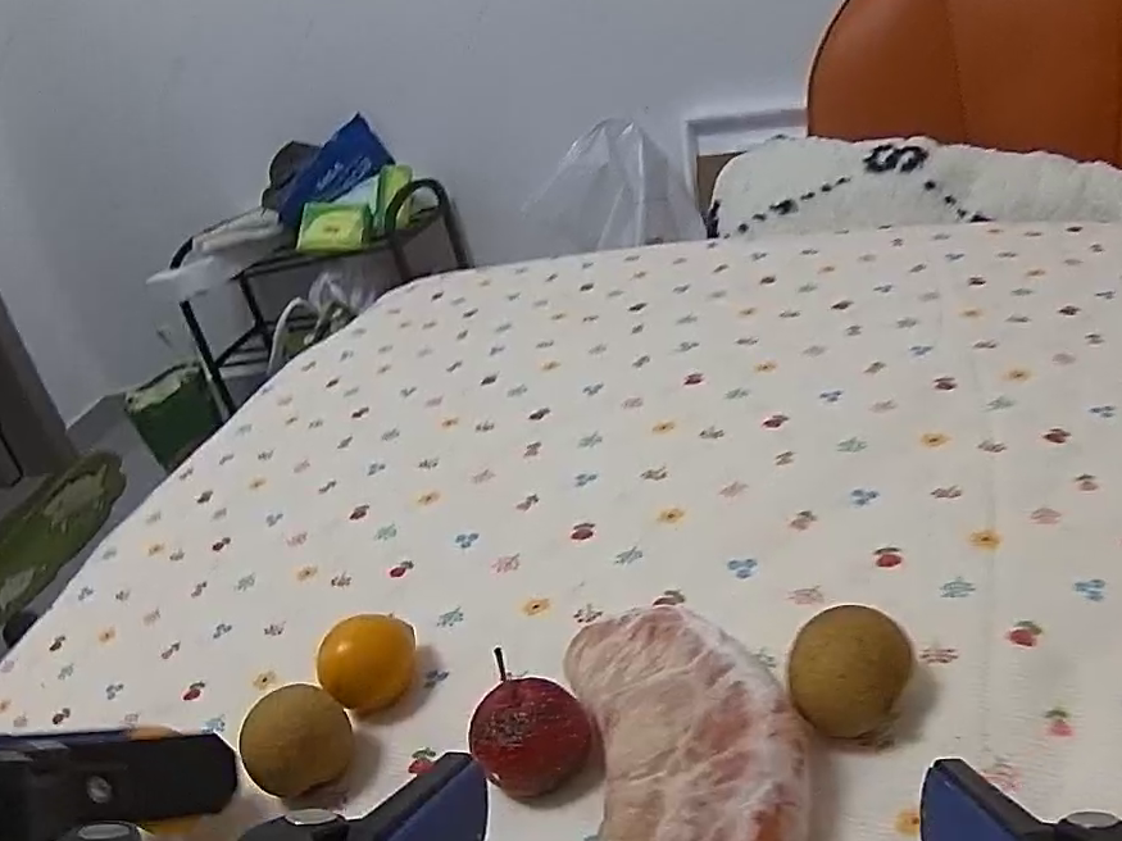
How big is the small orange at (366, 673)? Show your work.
Real span ≈ 2.4 cm
Edges: (366, 614), (366, 713)
Apparent span = 713 - 614 = 99 px
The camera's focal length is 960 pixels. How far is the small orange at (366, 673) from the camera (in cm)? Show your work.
Distance from the camera = focal length * real span / apparent span = 960 * 2.4 / 99 = 23.3 cm
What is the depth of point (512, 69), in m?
1.593
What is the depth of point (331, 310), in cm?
166.6
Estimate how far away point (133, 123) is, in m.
1.807
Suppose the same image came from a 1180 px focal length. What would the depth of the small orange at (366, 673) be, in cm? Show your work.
Distance from the camera = focal length * real span / apparent span = 1180 * 2.4 / 99 = 28.6 cm
